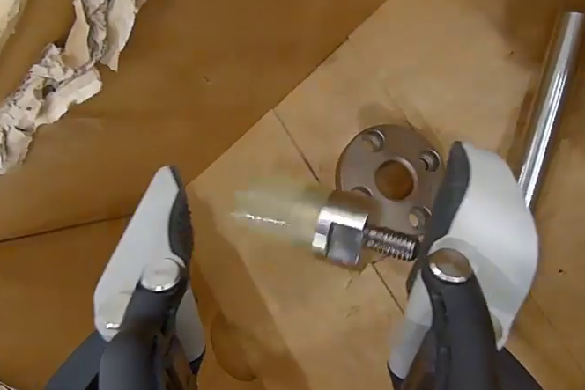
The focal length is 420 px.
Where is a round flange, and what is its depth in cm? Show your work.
Pixel: (393, 165)
Opposite edges: (373, 220), (405, 125)
Size in pixels = sqrt((405 - 373)^2 + (220 - 125)^2) = 100 px
True size ≈ 5.2 cm
Depth = focal length * true size / size in pixels = 420 * 5.2 / 100 = 21.8 cm
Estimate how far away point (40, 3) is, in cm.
11.1
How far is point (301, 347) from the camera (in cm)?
26.0
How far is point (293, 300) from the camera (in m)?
0.26
